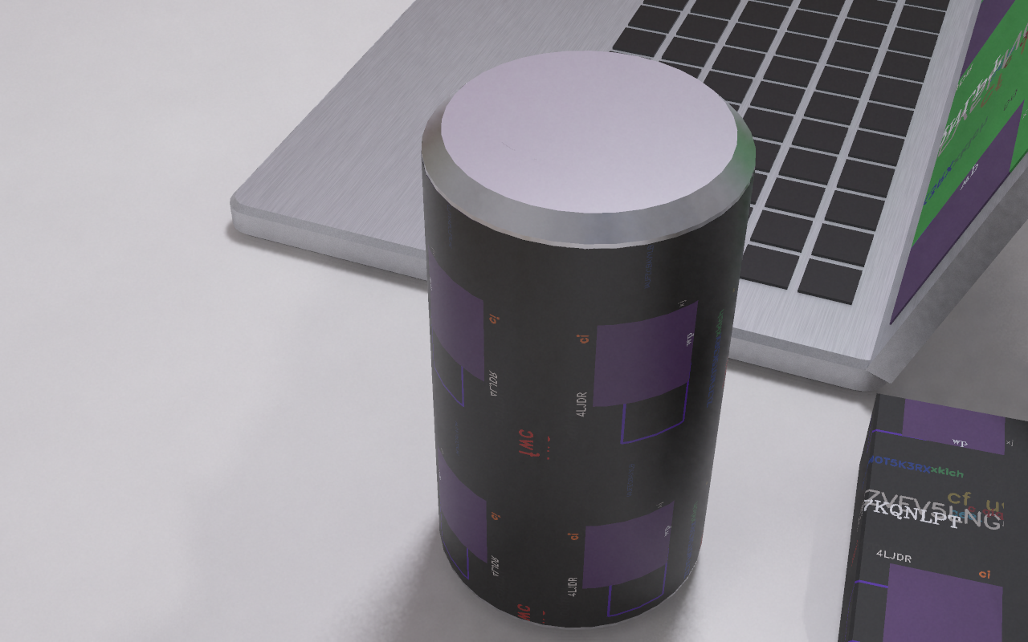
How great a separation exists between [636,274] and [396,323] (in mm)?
168

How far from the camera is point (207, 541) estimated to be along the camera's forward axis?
1.138ft

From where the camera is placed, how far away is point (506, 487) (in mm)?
296

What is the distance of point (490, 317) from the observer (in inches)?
10.50

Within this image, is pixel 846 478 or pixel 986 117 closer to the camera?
pixel 846 478

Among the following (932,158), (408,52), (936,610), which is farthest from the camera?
(408,52)

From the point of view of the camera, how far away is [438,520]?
0.35m

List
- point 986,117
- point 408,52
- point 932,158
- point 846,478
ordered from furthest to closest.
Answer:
1. point 408,52
2. point 932,158
3. point 986,117
4. point 846,478

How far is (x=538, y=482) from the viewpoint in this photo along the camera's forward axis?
11.44 inches

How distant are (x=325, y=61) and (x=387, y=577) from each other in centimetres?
25.1

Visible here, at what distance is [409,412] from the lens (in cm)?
38.2

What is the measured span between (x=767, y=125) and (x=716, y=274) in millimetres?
217

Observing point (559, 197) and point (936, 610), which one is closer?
point (559, 197)

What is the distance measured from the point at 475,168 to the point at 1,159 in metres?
0.28

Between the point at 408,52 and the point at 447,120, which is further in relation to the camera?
the point at 408,52

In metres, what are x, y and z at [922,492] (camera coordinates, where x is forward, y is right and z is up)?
(0.323, 0.096, -0.040)

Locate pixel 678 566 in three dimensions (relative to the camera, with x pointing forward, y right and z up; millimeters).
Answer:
(323, 39, -58)

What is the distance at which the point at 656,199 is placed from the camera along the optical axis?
25.1 cm

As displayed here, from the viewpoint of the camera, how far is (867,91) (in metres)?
0.49

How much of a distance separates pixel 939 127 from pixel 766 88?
6.1cm

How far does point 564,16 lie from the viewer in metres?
0.53

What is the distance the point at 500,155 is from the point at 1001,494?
0.15 metres

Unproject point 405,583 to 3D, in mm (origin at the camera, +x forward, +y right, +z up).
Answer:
(337, -27, -64)
